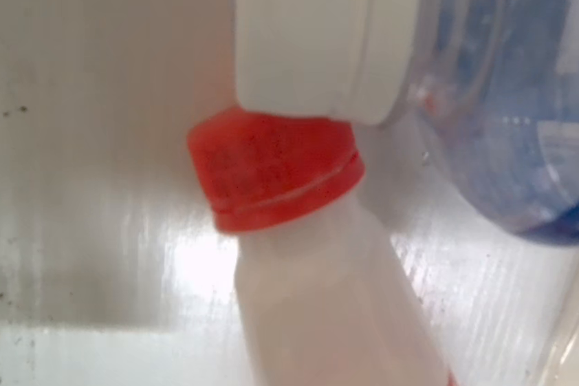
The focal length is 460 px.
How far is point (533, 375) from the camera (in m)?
0.146
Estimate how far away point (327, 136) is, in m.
0.078
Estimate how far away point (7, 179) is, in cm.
9.3
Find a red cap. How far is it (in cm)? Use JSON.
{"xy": [276, 166], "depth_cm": 7.5}
